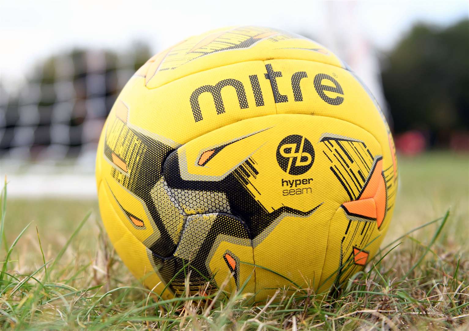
So how far is the surface at (213, 62) from the football at (246, 167)?
Approx. 0.089 metres
How far away from the viewer does the football at (246, 167) sit?
Approx. 0.452 metres
How far does the surface at (269, 99) lie from the point of view of this shot?
Approx. 0.464 metres
Check whether the distance from the camera to the surface at (295, 59) exceeds 0.25 metres. Write 1 for yes and 0 for no.
1
Can you tell how far the surface at (213, 62) is from the camera?
Approx. 0.484 metres
Quick one: depth of the surface at (264, 80)?
Approx. 0.470 metres
